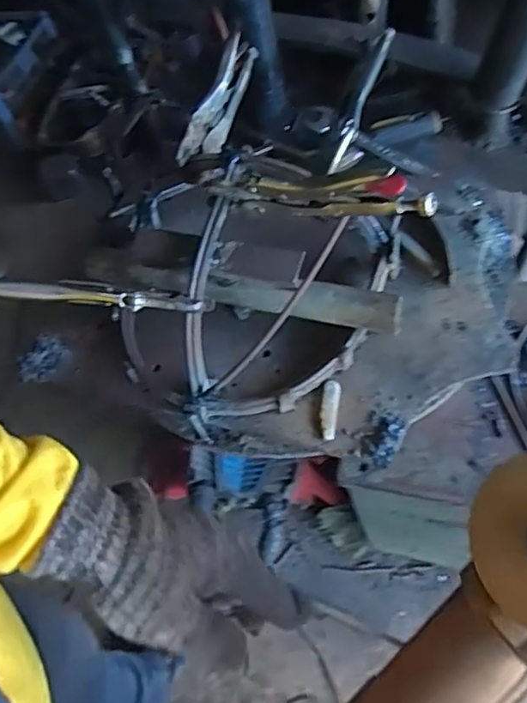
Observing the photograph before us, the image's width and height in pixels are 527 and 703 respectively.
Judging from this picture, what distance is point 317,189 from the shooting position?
1.411 ft

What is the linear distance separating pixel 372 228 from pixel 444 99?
30.0 centimetres

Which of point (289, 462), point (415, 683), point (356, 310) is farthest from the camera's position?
point (289, 462)

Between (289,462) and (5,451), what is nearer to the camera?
(5,451)

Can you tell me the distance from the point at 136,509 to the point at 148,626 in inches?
2.58

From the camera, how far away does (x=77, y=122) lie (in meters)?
1.67

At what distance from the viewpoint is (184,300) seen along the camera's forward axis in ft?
1.53

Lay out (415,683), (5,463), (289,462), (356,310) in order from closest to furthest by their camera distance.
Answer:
1. (5,463)
2. (415,683)
3. (356,310)
4. (289,462)

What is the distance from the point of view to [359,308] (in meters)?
0.50

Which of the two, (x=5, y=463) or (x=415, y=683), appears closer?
(x=5, y=463)

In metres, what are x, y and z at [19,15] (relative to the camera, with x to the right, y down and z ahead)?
(-0.788, -1.075, 1.818)

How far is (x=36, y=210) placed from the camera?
1755 mm

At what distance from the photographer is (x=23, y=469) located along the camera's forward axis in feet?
1.34

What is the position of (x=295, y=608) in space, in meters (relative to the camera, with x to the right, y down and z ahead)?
(0.023, 0.169, 0.480)

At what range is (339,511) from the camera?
1.29 meters

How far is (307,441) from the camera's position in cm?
50.6

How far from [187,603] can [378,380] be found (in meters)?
0.21

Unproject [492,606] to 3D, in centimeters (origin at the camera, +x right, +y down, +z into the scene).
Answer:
(14.6, 15.4, 43.8)

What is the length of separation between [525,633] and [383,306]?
0.739 feet

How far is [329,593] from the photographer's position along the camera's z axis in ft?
4.14

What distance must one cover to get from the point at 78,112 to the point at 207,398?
1453 mm

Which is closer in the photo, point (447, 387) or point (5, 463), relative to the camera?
point (5, 463)

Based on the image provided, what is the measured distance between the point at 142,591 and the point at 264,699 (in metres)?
0.91
